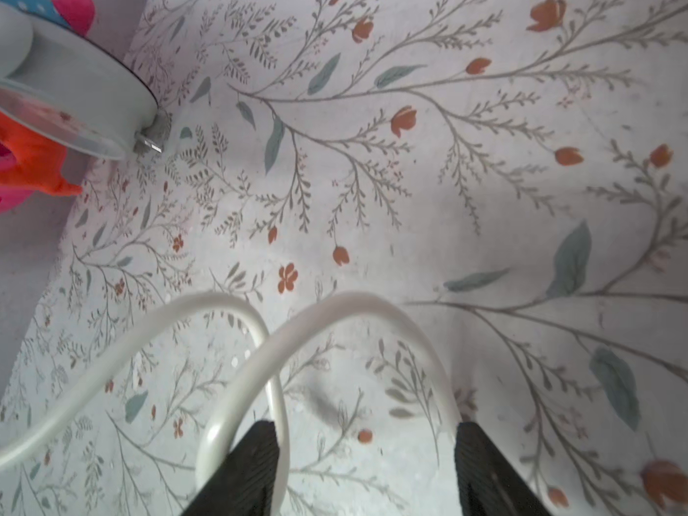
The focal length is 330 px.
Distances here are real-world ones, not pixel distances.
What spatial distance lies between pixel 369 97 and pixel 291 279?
11.0 cm

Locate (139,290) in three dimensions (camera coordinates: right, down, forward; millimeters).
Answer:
(-177, 26, 299)

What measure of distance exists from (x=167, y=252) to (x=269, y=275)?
125 millimetres

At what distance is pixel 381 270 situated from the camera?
164mm

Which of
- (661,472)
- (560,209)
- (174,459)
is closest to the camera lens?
(661,472)

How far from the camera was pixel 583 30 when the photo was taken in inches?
5.15

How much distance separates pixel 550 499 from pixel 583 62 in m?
0.156

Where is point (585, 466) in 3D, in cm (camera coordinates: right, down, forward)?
(8.0, 6.4, 10.4)

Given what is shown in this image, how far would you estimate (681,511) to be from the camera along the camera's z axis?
9.0cm

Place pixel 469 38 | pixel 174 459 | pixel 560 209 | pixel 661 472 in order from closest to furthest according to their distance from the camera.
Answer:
pixel 661 472
pixel 560 209
pixel 469 38
pixel 174 459

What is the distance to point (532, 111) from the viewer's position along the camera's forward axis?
13.7cm

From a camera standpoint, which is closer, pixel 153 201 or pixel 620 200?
pixel 620 200

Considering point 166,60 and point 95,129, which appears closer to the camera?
point 95,129

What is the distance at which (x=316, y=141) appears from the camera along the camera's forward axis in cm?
21.0

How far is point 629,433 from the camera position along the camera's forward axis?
0.100 metres

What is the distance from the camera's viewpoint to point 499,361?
0.125 meters

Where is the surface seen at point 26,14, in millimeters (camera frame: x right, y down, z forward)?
(-223, -160, 245)

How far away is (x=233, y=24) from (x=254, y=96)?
95 millimetres

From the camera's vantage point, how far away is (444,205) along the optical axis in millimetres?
152

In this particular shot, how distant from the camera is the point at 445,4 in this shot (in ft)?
0.570

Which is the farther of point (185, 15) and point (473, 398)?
point (185, 15)

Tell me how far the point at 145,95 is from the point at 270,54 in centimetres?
13.5

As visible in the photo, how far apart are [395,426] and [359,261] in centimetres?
7.5
